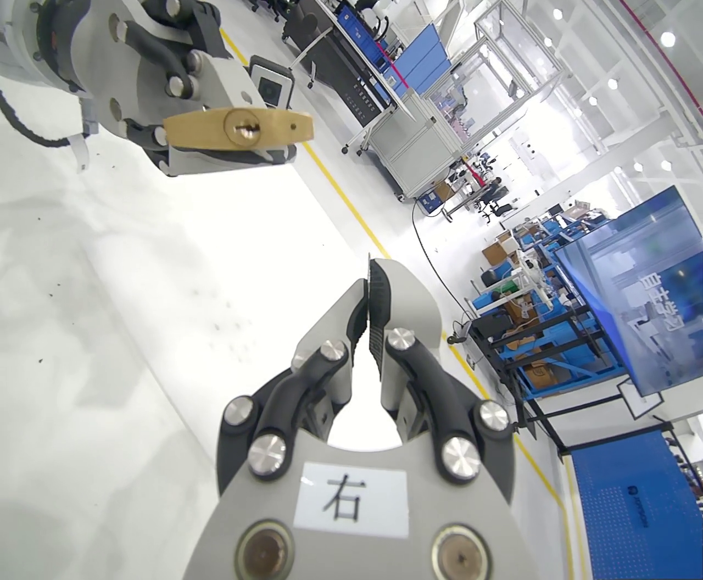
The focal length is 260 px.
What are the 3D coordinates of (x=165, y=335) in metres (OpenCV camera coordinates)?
(-0.205, 0.065, 0.266)

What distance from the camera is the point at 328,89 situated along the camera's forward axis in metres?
3.321

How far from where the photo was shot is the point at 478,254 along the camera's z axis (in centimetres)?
448.7

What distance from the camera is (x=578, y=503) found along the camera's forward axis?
7.582 ft

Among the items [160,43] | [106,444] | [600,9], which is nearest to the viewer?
[160,43]

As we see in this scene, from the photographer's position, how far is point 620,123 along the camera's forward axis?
179.17 inches

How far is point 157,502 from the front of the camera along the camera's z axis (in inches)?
7.84

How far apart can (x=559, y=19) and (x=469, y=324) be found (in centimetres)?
602.6

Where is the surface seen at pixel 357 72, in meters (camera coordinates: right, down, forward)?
(-0.003, -1.994, 2.515)

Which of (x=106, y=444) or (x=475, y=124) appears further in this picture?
(x=475, y=124)

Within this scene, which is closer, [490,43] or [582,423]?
[490,43]

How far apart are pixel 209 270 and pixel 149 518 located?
0.256 meters

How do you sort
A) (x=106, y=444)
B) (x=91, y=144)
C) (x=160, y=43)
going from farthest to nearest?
(x=91, y=144) > (x=106, y=444) > (x=160, y=43)

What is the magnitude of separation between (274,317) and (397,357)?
0.317 metres

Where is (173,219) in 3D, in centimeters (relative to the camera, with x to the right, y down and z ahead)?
(-24.3, -7.3, 33.2)

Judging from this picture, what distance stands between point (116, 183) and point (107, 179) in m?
0.010

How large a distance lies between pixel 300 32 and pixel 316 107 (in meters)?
1.069

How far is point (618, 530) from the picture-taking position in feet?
6.022

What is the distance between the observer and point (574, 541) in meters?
2.038

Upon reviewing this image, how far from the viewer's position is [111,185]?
295mm

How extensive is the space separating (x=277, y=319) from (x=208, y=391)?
127 millimetres

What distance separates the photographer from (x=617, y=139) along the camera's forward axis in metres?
4.805
